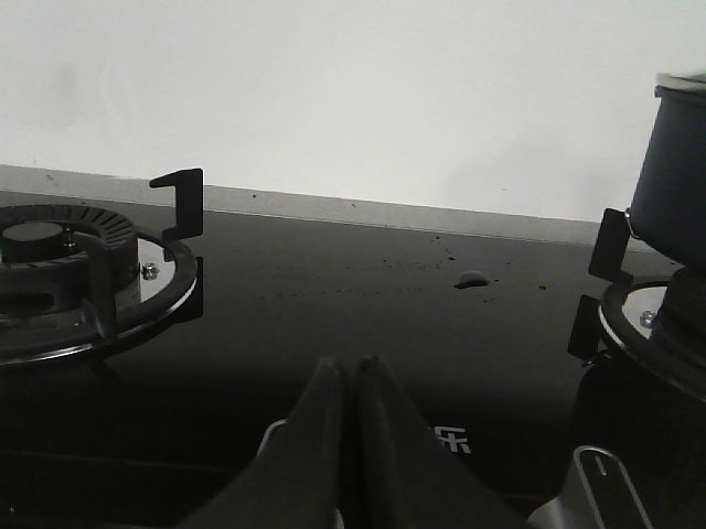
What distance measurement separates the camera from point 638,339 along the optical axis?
31.4 centimetres

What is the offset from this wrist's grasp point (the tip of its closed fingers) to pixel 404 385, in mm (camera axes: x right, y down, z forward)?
(26, 39, 160)

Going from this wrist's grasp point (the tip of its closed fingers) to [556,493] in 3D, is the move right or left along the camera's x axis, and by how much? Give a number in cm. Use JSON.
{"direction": "right", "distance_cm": 8.1}

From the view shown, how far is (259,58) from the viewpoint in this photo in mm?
521

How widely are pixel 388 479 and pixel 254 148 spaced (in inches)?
20.13

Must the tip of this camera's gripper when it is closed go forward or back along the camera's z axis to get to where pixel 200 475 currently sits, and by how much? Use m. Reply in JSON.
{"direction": "forward", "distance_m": 0.095}

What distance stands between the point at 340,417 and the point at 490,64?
493 millimetres

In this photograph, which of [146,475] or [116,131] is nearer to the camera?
[146,475]

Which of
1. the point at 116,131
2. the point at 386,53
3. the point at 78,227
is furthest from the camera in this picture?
the point at 116,131

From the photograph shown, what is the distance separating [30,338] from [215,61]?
0.333 meters

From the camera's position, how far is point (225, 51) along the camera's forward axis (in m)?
0.519

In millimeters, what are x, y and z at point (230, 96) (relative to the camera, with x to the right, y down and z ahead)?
(-121, -144, 535)

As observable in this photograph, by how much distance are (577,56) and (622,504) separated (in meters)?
0.450

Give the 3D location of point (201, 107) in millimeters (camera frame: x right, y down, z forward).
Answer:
(-150, -134, 539)

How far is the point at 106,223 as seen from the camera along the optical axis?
0.360m

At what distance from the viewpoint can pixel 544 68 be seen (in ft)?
1.706

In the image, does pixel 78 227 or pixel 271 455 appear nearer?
pixel 271 455

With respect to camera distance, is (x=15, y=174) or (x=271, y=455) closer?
(x=271, y=455)

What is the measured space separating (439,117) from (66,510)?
0.451 m

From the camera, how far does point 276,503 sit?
0.065 meters

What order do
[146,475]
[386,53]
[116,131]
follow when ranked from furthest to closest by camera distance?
1. [116,131]
2. [386,53]
3. [146,475]

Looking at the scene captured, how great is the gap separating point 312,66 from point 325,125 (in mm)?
57

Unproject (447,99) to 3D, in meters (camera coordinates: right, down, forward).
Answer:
(0.092, -0.140, 0.533)

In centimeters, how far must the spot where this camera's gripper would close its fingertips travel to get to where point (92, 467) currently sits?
14.8

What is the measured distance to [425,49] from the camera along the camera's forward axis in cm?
51.6

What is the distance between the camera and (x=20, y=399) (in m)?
0.244

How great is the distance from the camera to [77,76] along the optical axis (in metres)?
0.532
